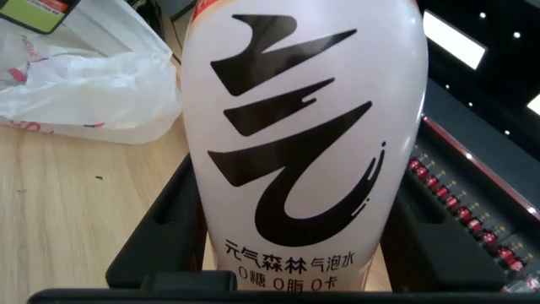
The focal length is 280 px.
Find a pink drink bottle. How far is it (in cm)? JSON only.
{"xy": [304, 127], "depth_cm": 6.3}
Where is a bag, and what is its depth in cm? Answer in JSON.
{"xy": [77, 84], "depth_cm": 19.4}
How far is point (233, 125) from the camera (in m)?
0.066
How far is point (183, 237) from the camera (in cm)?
7.6
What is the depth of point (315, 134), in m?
0.064
